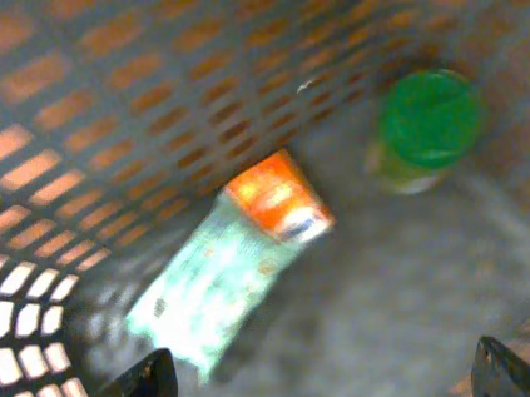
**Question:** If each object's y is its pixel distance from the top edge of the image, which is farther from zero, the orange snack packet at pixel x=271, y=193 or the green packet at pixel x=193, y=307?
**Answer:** the green packet

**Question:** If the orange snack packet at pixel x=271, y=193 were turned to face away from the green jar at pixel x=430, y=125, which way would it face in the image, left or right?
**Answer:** left

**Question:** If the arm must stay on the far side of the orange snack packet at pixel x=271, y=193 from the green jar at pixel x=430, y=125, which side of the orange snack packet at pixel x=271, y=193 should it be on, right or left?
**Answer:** left

